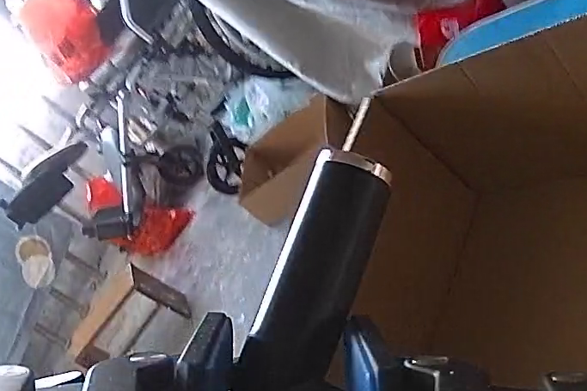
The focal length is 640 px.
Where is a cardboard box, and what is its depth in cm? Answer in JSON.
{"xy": [272, 200], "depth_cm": 159.0}
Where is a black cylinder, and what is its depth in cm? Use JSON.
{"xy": [296, 332], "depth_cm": 16.0}
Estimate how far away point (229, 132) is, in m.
1.853
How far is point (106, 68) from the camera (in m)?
1.915
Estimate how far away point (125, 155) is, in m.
1.738
